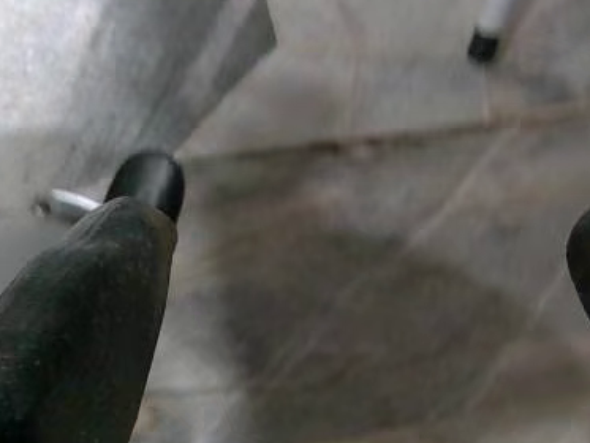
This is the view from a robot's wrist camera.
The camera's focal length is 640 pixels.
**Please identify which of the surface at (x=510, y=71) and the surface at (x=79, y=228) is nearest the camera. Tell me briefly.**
The surface at (x=79, y=228) is in front.

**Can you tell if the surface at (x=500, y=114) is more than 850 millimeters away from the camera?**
Nope

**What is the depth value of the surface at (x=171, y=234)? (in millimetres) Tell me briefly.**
The surface at (x=171, y=234) sits about 104 millimeters away.

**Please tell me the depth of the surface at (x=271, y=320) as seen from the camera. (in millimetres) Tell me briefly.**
Estimated at 662 millimeters.

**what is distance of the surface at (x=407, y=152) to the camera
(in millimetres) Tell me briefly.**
About 646 millimeters.

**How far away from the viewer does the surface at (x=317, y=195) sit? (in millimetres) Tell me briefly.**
About 645 millimeters from the camera.

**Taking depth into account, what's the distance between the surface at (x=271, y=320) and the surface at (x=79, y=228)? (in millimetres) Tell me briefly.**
Approximately 582 millimeters.

